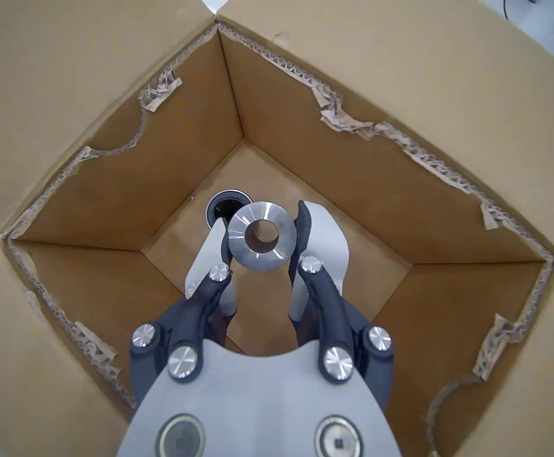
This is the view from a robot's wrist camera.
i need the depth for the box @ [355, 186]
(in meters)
about 0.206 m
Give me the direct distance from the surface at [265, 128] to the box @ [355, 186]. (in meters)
about 0.120 m
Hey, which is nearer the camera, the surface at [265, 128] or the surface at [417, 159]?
the surface at [417, 159]
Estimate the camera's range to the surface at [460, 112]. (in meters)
about 0.116 m
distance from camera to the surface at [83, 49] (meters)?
about 0.122 m
